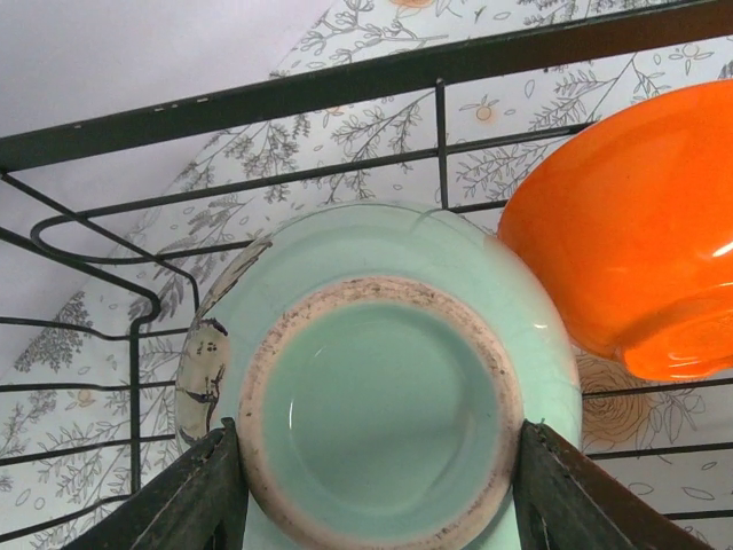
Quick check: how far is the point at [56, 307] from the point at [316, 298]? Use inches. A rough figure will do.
11
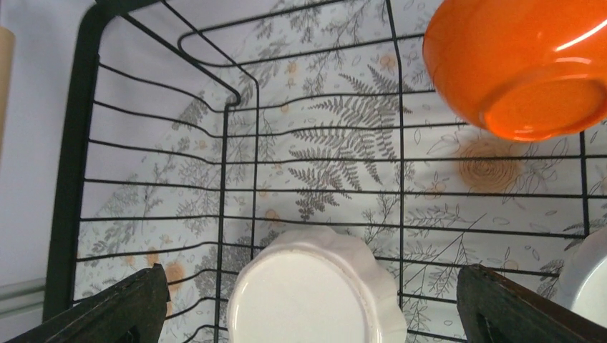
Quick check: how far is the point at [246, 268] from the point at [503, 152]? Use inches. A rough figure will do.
9
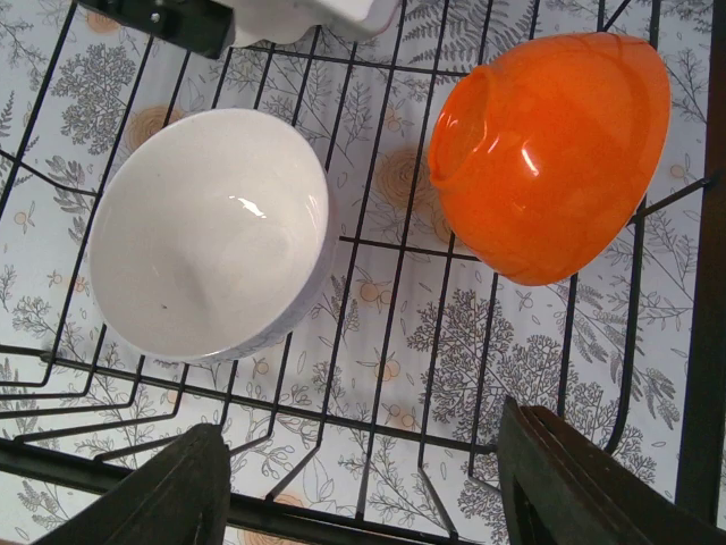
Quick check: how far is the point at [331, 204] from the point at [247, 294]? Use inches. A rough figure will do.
3
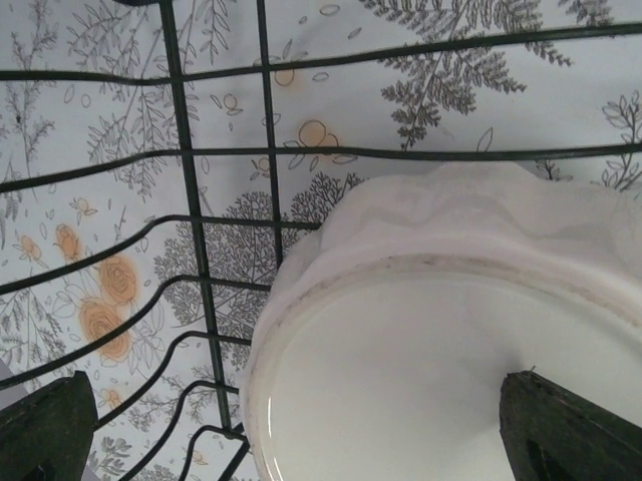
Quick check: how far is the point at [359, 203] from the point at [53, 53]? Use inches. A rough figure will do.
7
